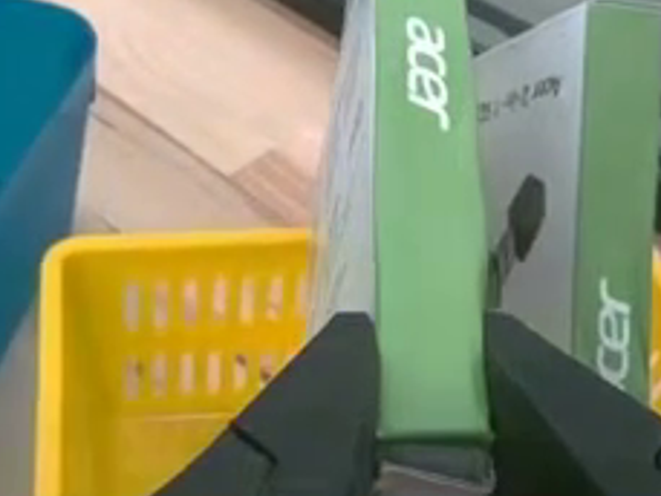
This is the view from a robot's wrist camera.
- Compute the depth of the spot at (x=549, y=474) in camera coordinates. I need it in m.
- I'd estimate 0.077 metres.
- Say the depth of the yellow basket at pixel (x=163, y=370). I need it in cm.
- Its depth is about 24.3 centimetres.
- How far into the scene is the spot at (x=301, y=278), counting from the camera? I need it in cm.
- Close to 23.5 centimetres.
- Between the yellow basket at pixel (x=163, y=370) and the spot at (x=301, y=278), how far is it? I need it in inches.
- The distance is about 1.7 inches.
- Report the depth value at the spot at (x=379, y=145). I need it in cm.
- 11.6 centimetres from the camera.
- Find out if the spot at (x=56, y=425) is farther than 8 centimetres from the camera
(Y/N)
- Y.
